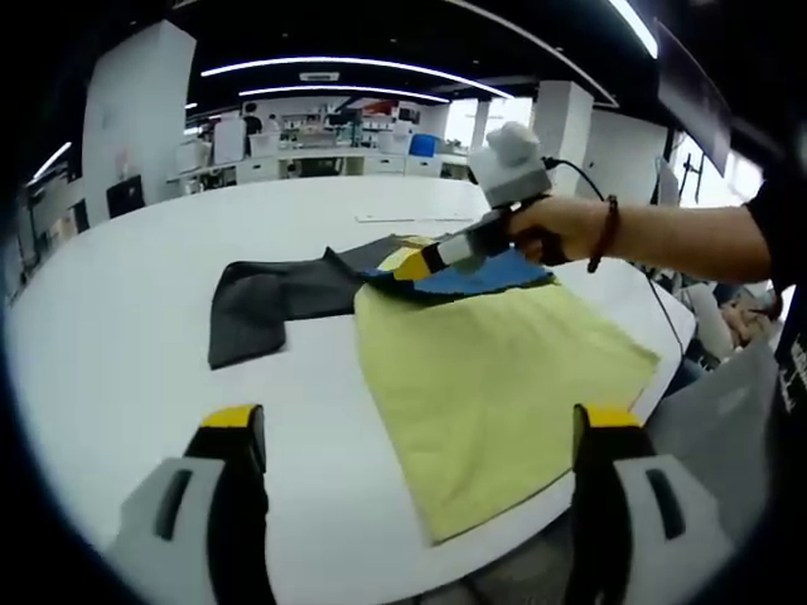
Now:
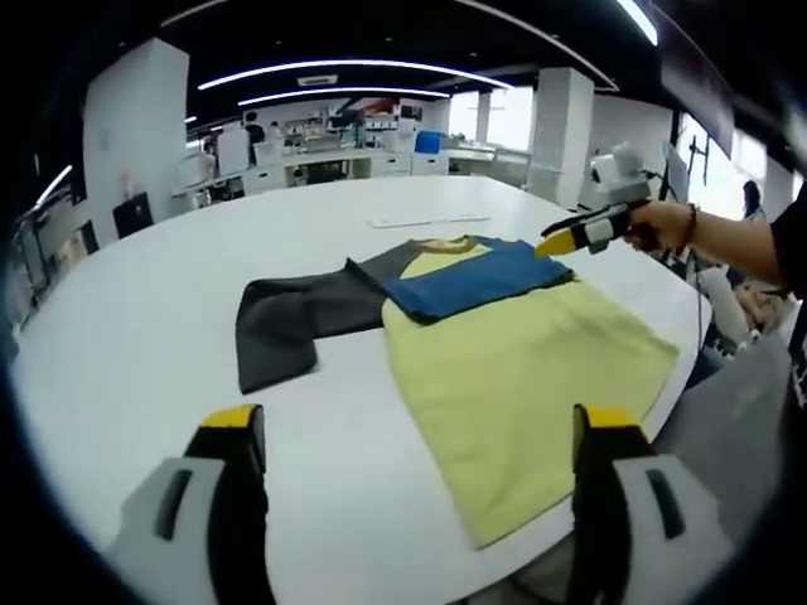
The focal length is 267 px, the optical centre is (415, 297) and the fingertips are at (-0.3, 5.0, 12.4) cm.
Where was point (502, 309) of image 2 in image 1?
[476, 305]
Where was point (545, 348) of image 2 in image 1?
[518, 346]
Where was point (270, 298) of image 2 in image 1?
[247, 278]
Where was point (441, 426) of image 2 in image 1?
[404, 415]
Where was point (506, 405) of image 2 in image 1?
[472, 398]
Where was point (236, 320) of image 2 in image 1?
[213, 297]
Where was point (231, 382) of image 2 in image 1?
[202, 357]
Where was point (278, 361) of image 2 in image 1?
[248, 339]
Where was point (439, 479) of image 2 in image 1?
[398, 469]
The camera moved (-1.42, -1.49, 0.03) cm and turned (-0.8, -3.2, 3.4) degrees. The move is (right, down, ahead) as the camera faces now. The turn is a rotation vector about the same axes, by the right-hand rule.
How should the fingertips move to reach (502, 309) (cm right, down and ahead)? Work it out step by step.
Same point in image 1: (476, 305)
Lens distortion: small
Corrected for the turn = (476, 305) rotated by (0.8, 3.2, -3.4) degrees = (492, 297)
Shift in y = 297 - 309 = -12 px
Pixels from centre = 297 - 297 = 0 px
Depth = (focal length * move down - pixels from centre * move ahead) / shift = (267 * (-1.49) - 0 * 0.03) / (-12) = (-397.83 - 0) / (-12) = -397.83 / (-12) = 33.2 cm
Right of the camera ≈ 11.2 cm
Down from the camera ≈ 1.6 cm
Offset = (right, down, depth) - fingertips = (11.2, 1.6, 33.2) - (-0.3, 5.0, 12.4) = (11.5, -3.4, 20.8) cm
Would the fingertips close on that exact spot? no
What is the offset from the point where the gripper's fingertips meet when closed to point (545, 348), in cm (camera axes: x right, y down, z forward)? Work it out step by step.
Same point in image 1: (518, 346)
Lens distortion: too large to triangulate
Estimated depth ≈ 27.4 cm
Right of the camera ≈ 14.7 cm
Down from the camera ≈ 5.8 cm
Offset = (right, down, depth) - fingertips = (14.7, 5.8, 27.4) - (-0.3, 5.0, 12.4) = (15.0, 0.8, 15.0) cm
Would the fingertips close on that exact spot? no
